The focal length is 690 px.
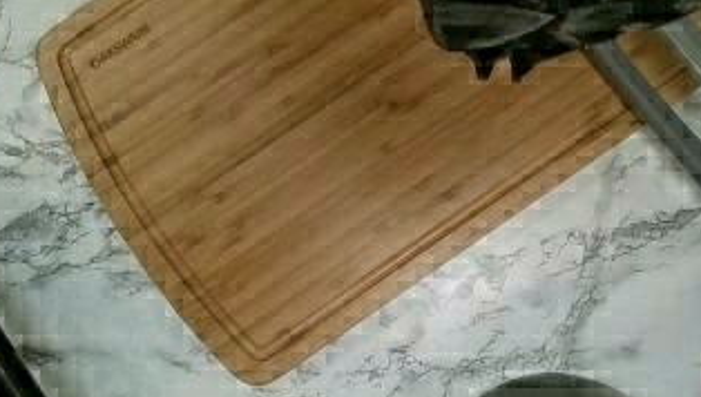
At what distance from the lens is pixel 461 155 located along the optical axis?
1.523 feet

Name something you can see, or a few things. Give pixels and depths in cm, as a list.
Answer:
- bamboo cutting board (322, 148): 47.3 cm

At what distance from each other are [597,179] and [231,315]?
0.882ft

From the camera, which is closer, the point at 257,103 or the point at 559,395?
the point at 559,395

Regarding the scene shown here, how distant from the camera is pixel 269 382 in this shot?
18.67 inches

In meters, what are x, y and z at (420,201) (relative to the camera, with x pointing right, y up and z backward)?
(0.048, -0.002, -0.466)

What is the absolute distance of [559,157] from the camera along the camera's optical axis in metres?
0.459

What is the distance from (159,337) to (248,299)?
0.231ft

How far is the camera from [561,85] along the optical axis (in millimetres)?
460

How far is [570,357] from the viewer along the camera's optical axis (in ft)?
1.534

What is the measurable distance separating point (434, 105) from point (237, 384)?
0.235 metres

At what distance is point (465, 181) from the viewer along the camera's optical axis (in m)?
0.463

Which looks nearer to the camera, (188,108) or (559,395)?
(559,395)

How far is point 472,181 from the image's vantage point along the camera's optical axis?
462 mm

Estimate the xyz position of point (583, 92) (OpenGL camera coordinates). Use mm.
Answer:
(157, 72, -458)

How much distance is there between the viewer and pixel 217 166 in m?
0.478

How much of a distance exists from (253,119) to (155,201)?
8.8 cm
